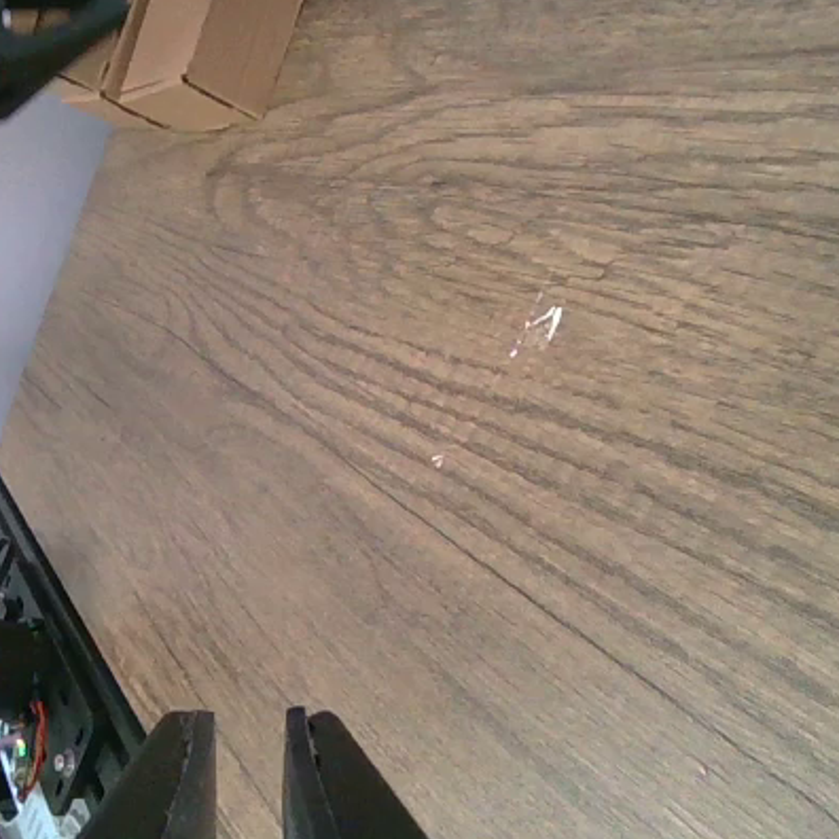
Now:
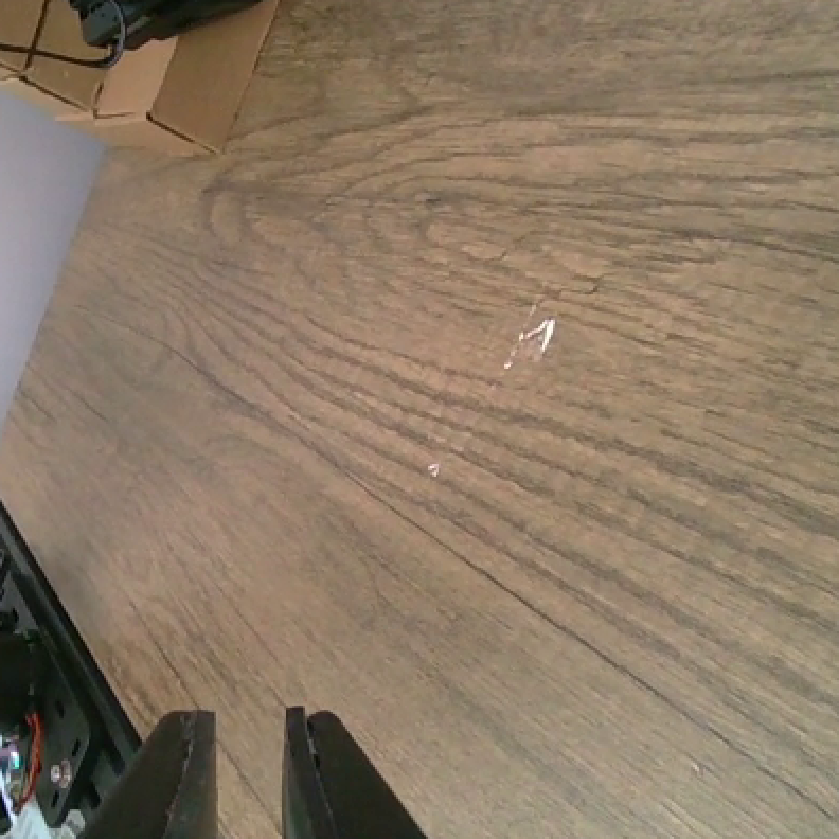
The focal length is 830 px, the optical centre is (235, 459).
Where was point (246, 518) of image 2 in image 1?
[249, 507]
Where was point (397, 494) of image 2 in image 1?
[400, 485]
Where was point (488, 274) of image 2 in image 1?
[494, 259]
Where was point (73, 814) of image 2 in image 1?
[77, 803]
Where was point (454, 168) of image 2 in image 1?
[460, 149]
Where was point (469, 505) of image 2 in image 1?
[473, 497]
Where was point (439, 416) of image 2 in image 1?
[443, 405]
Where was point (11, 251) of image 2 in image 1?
[16, 235]
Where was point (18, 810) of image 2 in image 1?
[23, 798]
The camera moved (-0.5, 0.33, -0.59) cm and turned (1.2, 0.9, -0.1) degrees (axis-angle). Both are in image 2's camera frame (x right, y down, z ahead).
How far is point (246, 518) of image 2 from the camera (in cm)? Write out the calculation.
Match in image 1: (249, 507)
Lens distortion: small
Without the rotation = (249, 507) rotated by (-1.2, -0.9, 0.1) degrees = (236, 524)
Disparity in x = 236 - 246 = -10 px
Pixels from centre = 236 - 235 = 1 px
Depth = (focal length · move right - pixels from centre · move ahead) / disparity = (830 · (-0.5) - 1 · (-0.59)) / (-10) = (-415 - (-0.59)) / (-10) = -414.41 / (-10) = 41.4 cm
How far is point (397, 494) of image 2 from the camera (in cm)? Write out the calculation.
Match in image 1: (400, 485)
Lens distortion: small
Without the rotation = (400, 485) rotated by (-1.2, -0.9, 0.1) degrees = (387, 503)
Disparity in x = 387 - 397 = -10 px
Pixels from centre = 387 - 235 = 152 px
Depth = (focal length · move right - pixels from centre · move ahead) / disparity = (830 · (-0.5) - 152 · (-0.59)) / (-10) = (-415 - (-89.68)) / (-10) = -325.32 / (-10) = 32.5 cm
